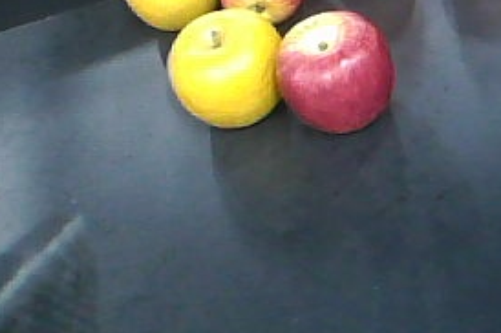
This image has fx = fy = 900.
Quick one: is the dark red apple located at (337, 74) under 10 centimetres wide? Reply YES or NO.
YES
